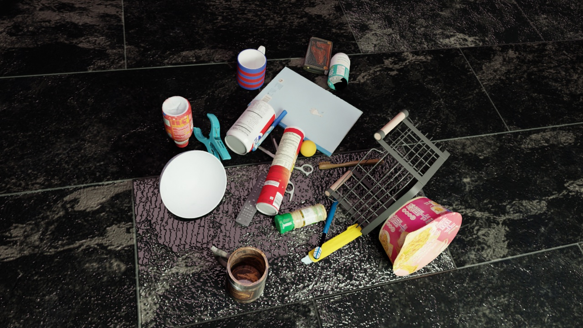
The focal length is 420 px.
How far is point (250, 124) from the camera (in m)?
0.969
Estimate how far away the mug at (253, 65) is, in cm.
110.7
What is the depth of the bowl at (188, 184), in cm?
89.0
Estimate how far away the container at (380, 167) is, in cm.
88.2
